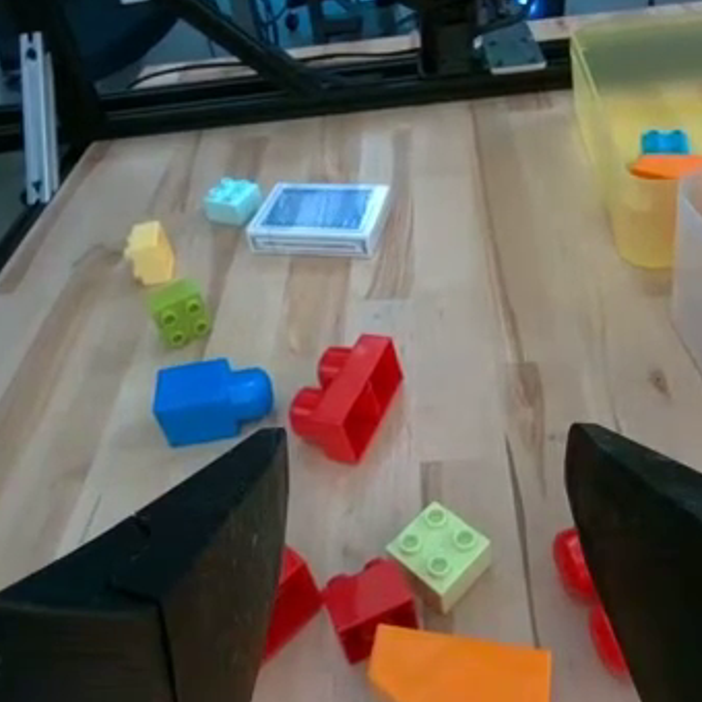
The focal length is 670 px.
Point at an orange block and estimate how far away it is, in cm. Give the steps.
Pixel: (449, 680)
Edges: (370, 669), (550, 698)
Size in pixels = sqrt((550 - 370)**2 + (698 - 669)**2) = 182 px
Actual size ~ 6.2 cm
Depth = focal length * actual size / size in pixels = 670 * 6.2 / 182 = 22.8 cm
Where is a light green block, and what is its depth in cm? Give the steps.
Pixel: (438, 548)
Edges: (411, 524), (472, 586)
Size in pixels = sqrt((472 - 411)**2 + (586 - 524)**2) = 87 px
Actual size ~ 3.5 cm
Depth = focal length * actual size / size in pixels = 670 * 3.5 / 87 = 27.0 cm
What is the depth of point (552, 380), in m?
0.36
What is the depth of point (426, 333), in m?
0.41
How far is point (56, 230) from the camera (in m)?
0.55
